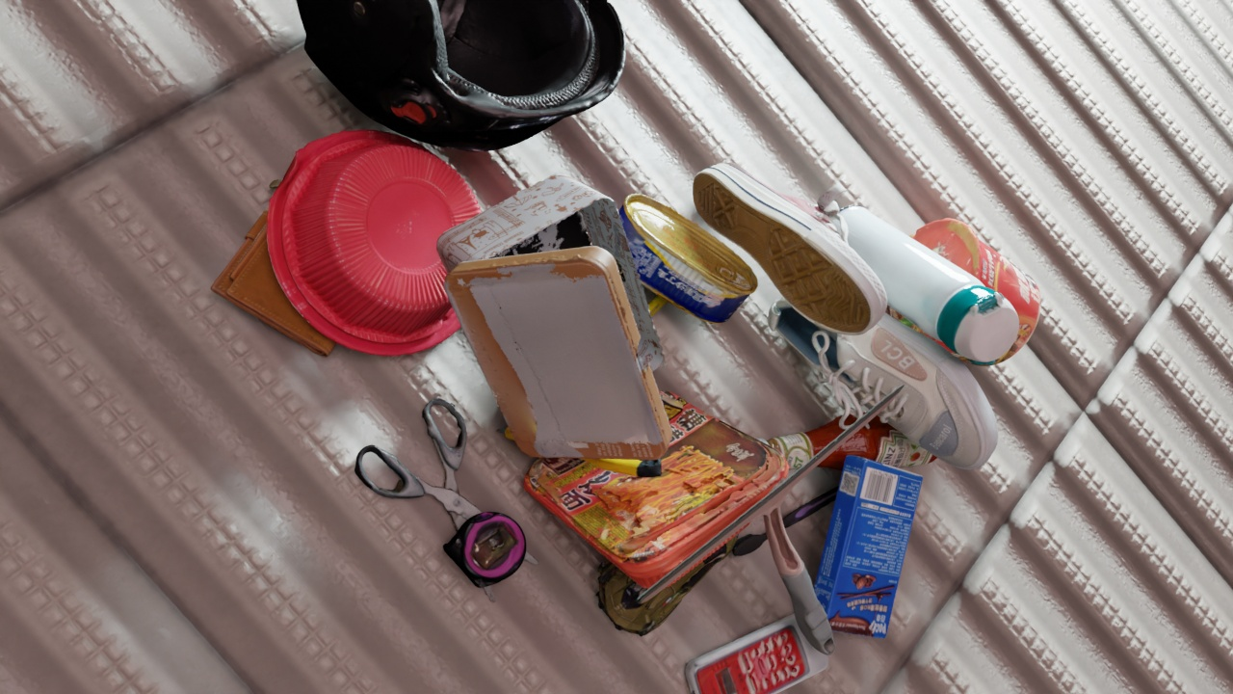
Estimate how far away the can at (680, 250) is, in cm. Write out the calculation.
Edge pixels: (619, 211), (748, 297)
Real size parallel to the image plane: about 14.5 cm
Apparent size = sqrt((748 - 619)^2 + (297 - 211)^2) = 155 px
Focal length: about 880 px
Distance from the camera = focal length * real size / apparent size = 880 * 14.5 / 155 = 82.3 cm
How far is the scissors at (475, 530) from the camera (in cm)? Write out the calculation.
Edge pixels: (424, 405), (535, 563)
Real size parallel to the image plane: about 16.0 cm
Apparent size = sqrt((535 - 424)^2 + (563 - 405)^2) = 193 px
Distance from the camera = focal length * real size / apparent size = 880 * 16.0 / 193 = 73.0 cm
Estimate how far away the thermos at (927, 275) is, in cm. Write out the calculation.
Edge pixels: (834, 218), (1016, 340)
Real size parallel to the image plane: about 20.7 cm
Apparent size = sqrt((1016 - 834)^2 + (340 - 218)^2) = 219 px
Distance from the camera = focal length * real size / apparent size = 880 * 20.7 / 219 = 83.2 cm
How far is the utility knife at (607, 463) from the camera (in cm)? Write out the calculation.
Edge pixels: (505, 437), (661, 471)
Real size parallel to the image plane: about 13.1 cm
Apparent size = sqrt((661 - 505)^2 + (471 - 437)^2) = 160 px
Distance from the camera = focal length * real size / apparent size = 880 * 13.1 / 160 = 72.0 cm
